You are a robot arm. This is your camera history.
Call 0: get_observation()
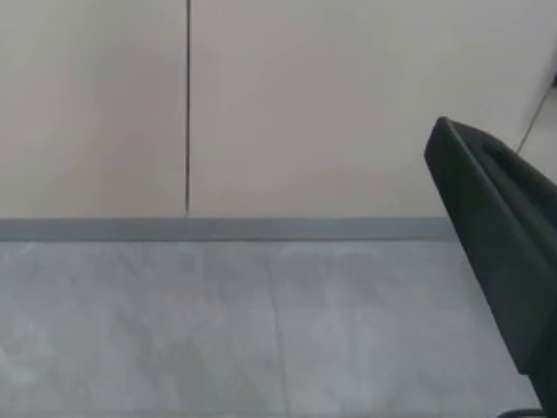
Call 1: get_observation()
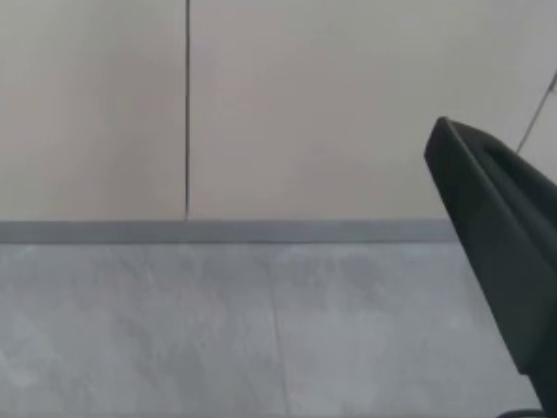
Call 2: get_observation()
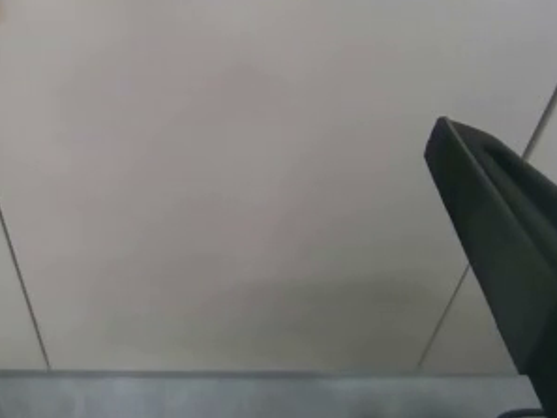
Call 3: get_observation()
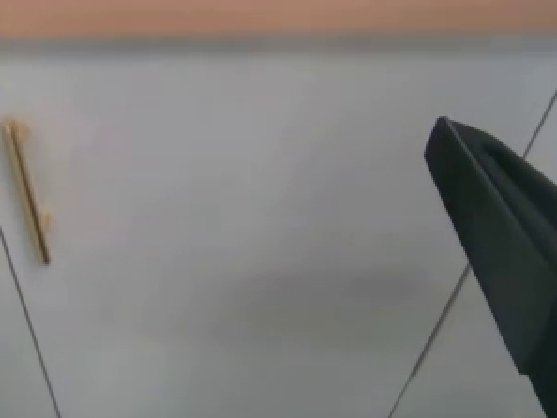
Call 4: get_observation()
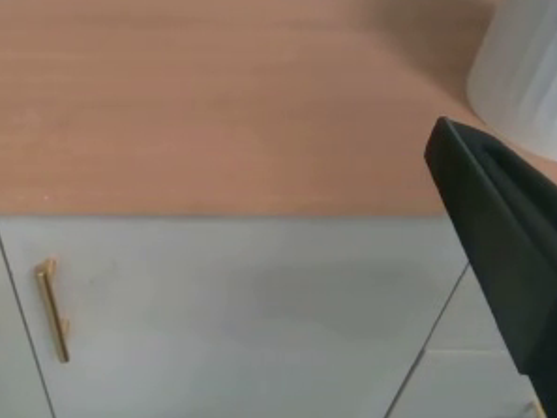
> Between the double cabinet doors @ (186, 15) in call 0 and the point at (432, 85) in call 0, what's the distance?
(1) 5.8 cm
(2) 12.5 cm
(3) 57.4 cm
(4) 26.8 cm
(4)
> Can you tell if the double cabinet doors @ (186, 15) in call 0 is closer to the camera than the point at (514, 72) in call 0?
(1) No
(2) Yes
(2)
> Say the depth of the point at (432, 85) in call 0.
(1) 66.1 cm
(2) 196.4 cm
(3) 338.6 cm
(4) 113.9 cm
(1)
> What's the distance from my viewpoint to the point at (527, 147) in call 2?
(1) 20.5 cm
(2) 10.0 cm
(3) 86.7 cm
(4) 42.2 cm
(4)
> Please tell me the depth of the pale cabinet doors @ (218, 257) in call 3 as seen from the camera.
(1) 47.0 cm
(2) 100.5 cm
(1)
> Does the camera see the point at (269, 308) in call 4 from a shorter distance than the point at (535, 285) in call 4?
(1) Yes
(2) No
(2)
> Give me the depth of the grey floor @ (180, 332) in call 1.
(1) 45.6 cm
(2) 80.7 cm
(2)
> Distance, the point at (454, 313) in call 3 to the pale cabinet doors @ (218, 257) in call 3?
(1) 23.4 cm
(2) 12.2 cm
(1)
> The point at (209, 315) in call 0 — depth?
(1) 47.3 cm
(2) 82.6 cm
(2)
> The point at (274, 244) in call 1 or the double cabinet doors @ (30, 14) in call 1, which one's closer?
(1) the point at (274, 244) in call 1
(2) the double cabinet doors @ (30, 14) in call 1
(2)
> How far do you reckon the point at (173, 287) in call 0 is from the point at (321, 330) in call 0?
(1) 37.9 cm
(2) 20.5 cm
(2)
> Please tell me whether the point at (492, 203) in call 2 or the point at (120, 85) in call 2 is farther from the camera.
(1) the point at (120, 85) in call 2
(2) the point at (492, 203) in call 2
(1)
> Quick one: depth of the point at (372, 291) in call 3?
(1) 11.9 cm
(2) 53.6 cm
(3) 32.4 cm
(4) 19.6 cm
(2)
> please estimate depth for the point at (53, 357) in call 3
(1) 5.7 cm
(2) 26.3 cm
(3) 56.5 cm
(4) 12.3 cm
(3)
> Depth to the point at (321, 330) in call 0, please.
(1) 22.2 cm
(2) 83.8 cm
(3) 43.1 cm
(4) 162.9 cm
(2)
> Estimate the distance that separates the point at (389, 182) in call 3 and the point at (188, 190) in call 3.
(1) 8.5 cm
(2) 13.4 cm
(2)
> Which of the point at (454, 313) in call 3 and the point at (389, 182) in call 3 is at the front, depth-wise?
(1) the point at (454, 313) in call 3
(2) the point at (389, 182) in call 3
(2)
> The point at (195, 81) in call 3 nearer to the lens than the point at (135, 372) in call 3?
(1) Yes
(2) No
(1)
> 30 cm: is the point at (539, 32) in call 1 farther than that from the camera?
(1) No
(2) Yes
(2)
